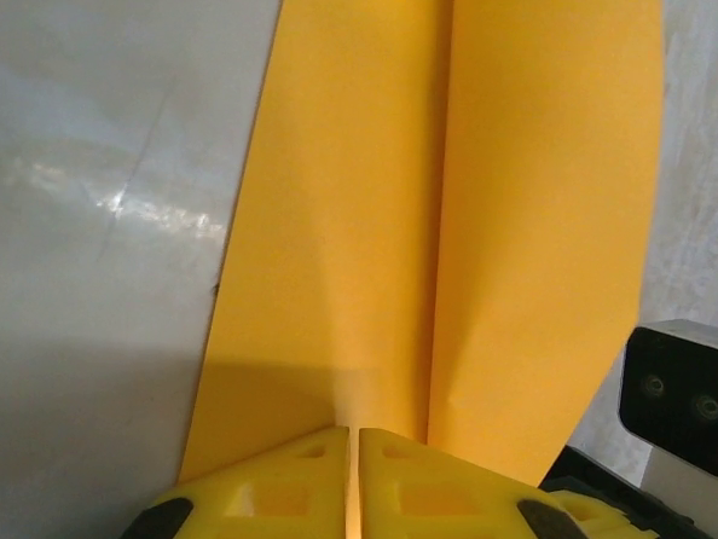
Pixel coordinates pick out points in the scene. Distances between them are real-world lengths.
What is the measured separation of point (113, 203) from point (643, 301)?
0.865 ft

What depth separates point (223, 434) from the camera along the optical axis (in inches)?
2.81

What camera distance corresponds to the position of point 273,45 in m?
0.06

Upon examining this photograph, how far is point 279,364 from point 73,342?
1.19 inches

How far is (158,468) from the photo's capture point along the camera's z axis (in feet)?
0.22

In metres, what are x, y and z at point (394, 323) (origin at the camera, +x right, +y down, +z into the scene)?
(0.007, 0.010, 0.092)

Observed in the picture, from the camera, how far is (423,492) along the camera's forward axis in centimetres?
7.1

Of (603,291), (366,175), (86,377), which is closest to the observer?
(86,377)

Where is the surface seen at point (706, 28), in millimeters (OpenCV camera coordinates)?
(138, -96, 191)

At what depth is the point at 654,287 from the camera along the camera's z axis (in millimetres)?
254

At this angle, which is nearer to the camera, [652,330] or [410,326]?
[410,326]

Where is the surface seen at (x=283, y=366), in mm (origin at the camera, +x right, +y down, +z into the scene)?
(-12, 15, 75)

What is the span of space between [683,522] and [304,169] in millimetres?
168

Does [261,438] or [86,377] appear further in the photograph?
[261,438]

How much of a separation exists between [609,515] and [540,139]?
4.99 inches

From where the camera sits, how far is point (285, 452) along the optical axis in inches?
3.06

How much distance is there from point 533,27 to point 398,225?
0.134 ft

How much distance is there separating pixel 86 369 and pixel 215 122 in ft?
0.11

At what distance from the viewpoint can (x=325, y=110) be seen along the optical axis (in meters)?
0.07

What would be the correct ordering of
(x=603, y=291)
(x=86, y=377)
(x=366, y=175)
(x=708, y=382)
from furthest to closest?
(x=708, y=382) > (x=603, y=291) > (x=366, y=175) > (x=86, y=377)

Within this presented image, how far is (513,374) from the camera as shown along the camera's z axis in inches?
3.92

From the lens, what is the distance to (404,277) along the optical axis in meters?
0.09
